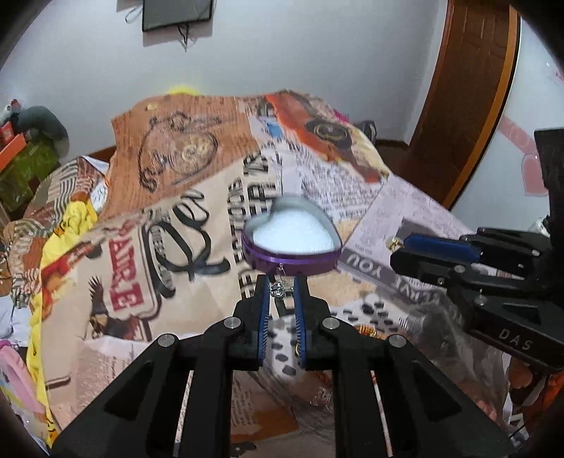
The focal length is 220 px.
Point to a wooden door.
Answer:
(469, 88)

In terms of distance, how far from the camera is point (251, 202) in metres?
0.277

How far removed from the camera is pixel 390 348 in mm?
60

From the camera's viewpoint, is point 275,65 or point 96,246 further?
point 275,65

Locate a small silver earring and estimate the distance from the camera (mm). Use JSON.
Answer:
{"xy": [279, 290], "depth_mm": 197}

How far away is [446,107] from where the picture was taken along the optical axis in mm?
1269

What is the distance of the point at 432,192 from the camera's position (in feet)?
4.884

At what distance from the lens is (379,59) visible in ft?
3.877

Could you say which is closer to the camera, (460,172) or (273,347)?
(273,347)

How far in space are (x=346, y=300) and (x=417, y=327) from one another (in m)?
0.079

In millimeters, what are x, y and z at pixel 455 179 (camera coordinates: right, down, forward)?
(1516, -412, 1417)

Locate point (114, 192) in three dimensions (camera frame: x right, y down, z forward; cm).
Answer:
(-41.5, -8.6, 41.4)

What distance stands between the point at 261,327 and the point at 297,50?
152.2 cm

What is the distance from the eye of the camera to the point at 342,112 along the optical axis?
4.961ft

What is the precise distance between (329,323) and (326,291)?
0.131 metres

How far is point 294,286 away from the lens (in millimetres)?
112

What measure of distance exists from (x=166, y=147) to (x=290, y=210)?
0.392 m

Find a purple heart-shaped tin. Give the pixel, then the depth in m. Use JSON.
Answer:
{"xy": [293, 243], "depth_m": 0.216}

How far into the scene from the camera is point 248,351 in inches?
2.69

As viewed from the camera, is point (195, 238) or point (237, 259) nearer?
point (237, 259)
